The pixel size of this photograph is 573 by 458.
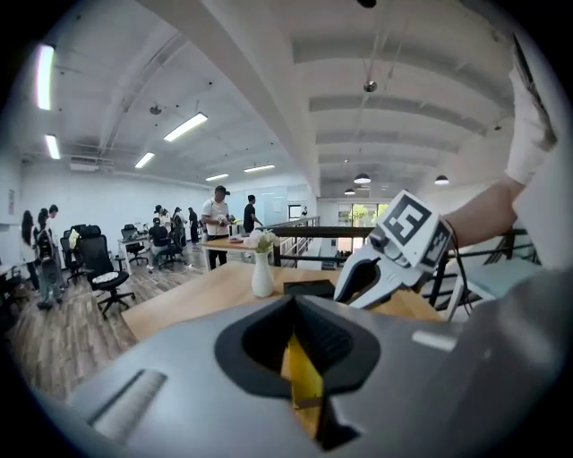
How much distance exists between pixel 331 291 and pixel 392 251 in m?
0.382

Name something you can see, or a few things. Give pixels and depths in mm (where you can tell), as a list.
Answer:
- black box (308,289): 501 mm
- vase (262,275): 572 mm
- chair (98,267)
- table (193,292): 544 mm
- yellow strip (304,380)

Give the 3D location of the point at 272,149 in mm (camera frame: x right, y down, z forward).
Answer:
(-608, -2850, 4461)

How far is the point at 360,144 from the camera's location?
3.935m

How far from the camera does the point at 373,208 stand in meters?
5.259

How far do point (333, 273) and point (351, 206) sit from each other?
5.320 meters

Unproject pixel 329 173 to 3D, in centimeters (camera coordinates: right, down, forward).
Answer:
(172.7, -243.5, 555.2)

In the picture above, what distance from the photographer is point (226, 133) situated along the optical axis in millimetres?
3263

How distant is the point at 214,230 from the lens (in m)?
2.052

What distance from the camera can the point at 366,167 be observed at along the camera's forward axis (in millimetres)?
5179

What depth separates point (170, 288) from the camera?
5.869 feet

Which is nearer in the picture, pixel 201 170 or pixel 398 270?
pixel 398 270

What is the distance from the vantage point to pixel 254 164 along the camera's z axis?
551.2cm

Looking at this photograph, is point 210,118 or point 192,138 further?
point 192,138

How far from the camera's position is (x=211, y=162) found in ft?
16.166

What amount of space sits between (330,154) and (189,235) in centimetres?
699.3

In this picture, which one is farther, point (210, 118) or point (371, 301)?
point (210, 118)

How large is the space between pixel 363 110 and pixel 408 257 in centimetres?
422.0
